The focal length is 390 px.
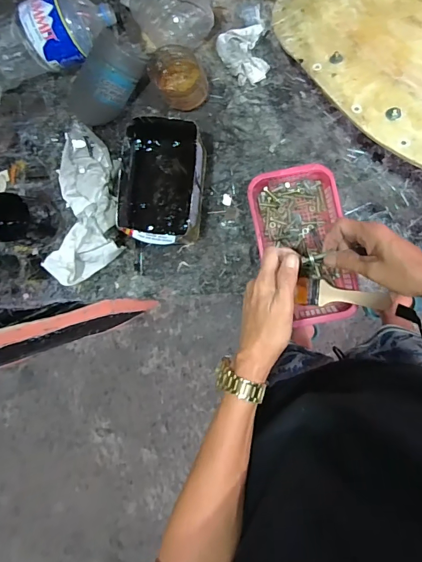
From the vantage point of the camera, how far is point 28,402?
1613 millimetres

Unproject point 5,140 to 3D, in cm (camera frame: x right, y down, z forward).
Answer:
(-36.3, -25.8, 71.9)

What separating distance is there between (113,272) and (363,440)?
477 mm

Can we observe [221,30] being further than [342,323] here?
No

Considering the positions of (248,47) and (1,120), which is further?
(1,120)

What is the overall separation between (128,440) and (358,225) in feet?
4.491

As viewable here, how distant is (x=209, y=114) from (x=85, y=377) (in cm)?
121.8

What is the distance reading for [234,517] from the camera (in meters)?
0.398

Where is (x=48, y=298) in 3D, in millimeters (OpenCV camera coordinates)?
(-267, 21, 703)

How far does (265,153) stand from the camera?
618 millimetres

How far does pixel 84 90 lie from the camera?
64.4cm

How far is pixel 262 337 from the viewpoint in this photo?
0.418 metres

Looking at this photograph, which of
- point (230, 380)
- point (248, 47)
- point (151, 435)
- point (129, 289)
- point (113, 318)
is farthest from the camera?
point (151, 435)

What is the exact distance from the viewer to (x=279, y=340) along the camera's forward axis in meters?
0.413

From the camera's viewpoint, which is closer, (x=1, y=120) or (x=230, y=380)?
(x=230, y=380)

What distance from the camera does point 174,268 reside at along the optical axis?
2.114 feet

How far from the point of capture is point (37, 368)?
1597mm

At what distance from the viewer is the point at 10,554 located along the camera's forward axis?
1666 millimetres

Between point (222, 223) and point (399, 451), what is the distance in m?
0.413

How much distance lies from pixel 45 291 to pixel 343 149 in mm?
552

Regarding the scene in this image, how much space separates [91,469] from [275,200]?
1357 mm

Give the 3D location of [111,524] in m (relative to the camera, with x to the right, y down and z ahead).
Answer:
(-0.334, 0.836, 1.565)

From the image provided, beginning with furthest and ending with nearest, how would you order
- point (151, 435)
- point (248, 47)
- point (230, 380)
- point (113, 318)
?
point (151, 435)
point (113, 318)
point (248, 47)
point (230, 380)
